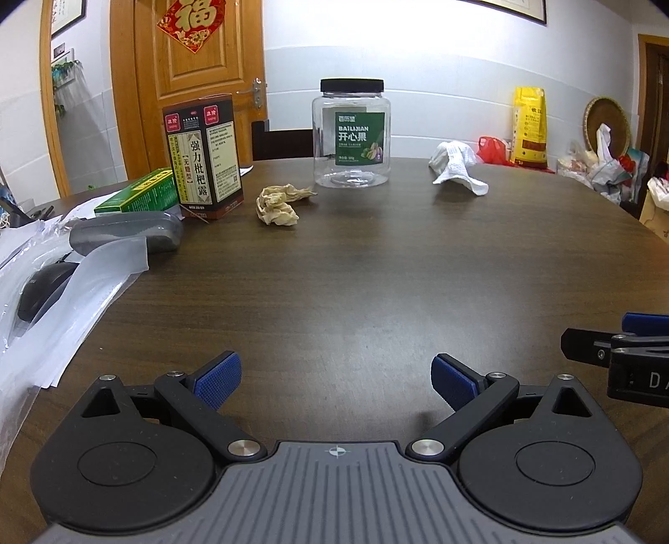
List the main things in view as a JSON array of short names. ["clear jar with black lid", "tall printed box", "green box", "crumpled tan paper", "crumpled white tissue", "yellow bag", "red bag", "clear plastic wrapping", "round woven tray", "wooden door", "table", "gripper"]
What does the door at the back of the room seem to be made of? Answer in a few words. Brown wood
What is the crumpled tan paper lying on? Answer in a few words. The dark brown table
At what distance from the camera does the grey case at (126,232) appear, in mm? 270
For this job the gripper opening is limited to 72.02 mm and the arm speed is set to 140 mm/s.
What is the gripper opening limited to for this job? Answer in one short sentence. The gripper opening is limited to 72.02 mm.
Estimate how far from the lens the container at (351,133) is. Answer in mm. 394
